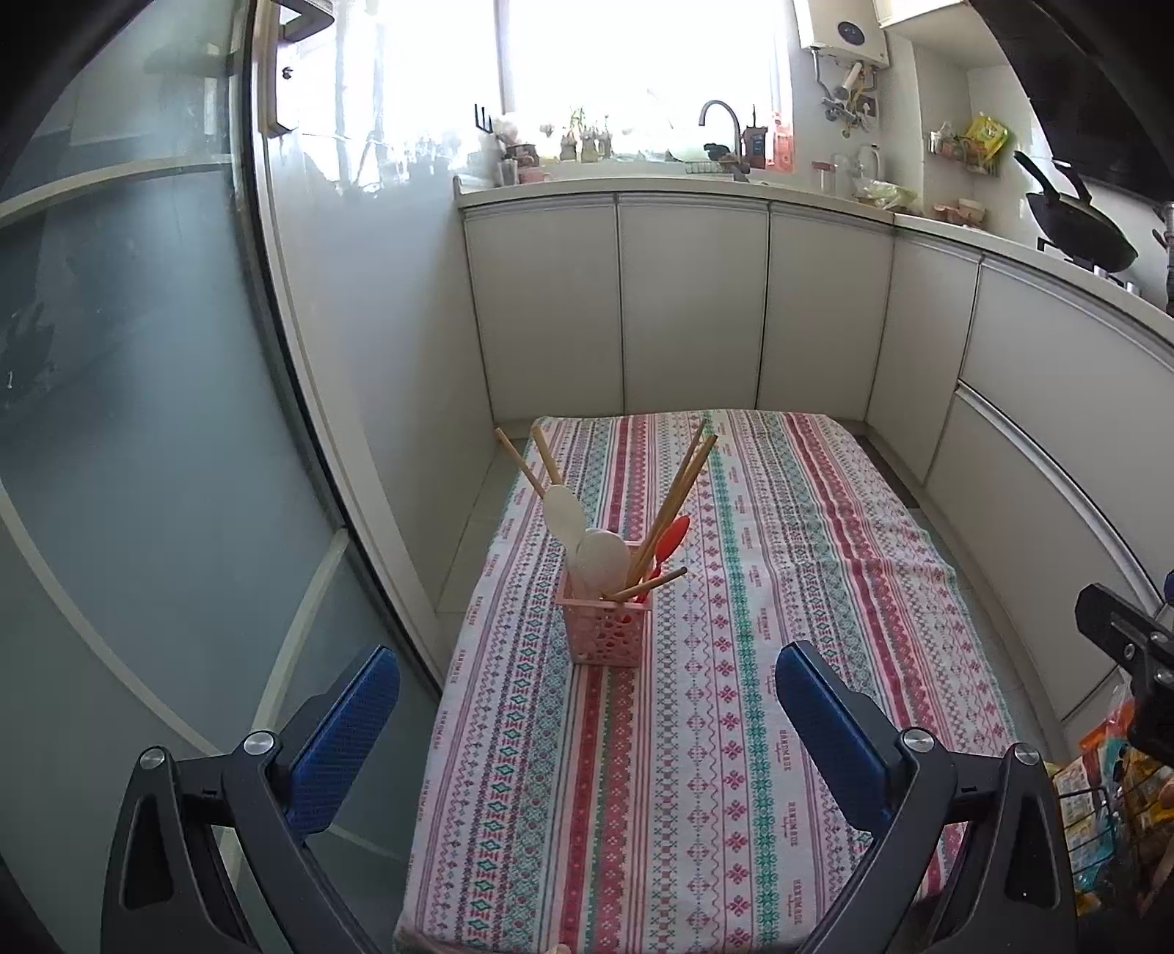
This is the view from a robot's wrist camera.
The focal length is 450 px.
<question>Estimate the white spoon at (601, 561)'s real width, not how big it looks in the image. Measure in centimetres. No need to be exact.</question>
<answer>Probably around 5 cm.</answer>
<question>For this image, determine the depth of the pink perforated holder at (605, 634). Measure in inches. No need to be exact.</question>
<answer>Around 15 in.</answer>
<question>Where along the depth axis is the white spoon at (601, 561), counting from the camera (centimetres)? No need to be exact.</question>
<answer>I'd say 37 cm.</answer>
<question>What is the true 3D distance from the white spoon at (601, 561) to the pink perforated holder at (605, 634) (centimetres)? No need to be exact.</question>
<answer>I'd say 7 cm.</answer>
